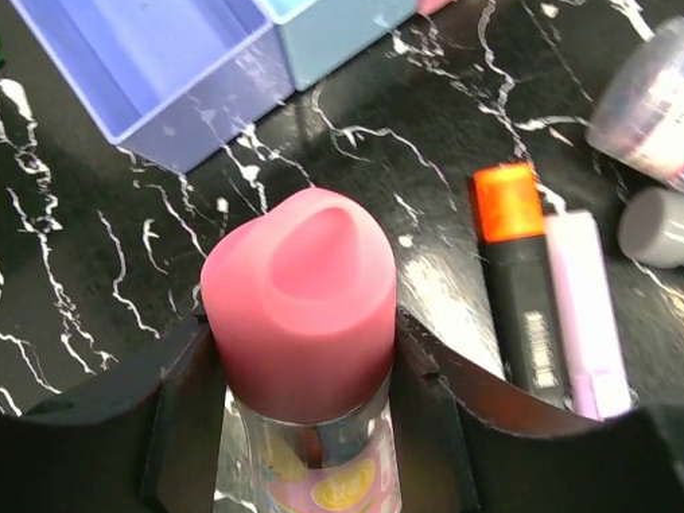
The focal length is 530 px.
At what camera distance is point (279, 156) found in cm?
25.6

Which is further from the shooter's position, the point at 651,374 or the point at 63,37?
the point at 651,374

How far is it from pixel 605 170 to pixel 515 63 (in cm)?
6.8

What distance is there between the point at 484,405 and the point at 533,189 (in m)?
0.184

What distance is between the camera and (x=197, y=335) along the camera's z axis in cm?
11.2

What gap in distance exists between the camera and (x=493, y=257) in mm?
241

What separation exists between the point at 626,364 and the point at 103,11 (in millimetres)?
308

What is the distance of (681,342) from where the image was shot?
9.85 inches

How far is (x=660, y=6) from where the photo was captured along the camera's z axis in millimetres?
263

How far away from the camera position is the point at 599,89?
0.853ft

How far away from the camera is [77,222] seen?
0.253 m

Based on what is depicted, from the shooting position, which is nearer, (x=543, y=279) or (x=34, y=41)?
(x=543, y=279)

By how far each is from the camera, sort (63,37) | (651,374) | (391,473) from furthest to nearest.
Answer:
(651,374), (63,37), (391,473)

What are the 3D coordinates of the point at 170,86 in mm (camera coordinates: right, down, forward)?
(-85, -84, 255)

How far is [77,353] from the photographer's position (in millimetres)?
248

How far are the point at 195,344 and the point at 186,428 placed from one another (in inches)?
0.83

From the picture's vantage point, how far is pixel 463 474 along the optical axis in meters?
0.072

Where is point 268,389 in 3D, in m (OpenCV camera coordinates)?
(-0.016, 0.029, 0.113)

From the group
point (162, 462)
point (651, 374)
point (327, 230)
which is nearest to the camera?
point (162, 462)

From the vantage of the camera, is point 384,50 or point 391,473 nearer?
point 391,473

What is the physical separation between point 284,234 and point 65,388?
0.649ft

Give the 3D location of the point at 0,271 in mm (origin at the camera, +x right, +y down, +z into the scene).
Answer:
(-169, 7, 251)

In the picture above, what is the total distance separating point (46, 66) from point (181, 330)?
21.6 cm
